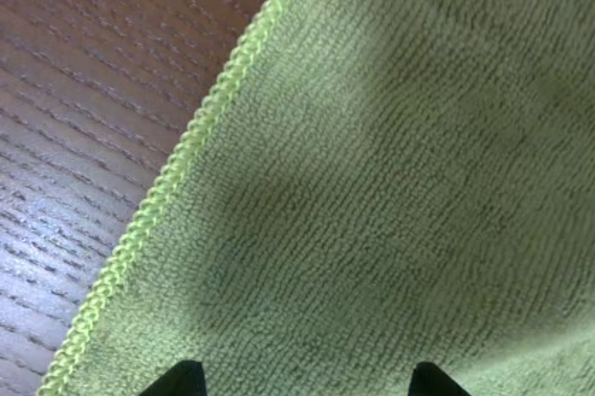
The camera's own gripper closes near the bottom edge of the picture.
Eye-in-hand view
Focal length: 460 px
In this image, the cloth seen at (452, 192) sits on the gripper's right.
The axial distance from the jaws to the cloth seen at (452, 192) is 3.8 centimeters.
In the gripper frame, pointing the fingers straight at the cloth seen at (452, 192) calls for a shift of 3.9 centimeters to the right and 2.7 centimeters up.
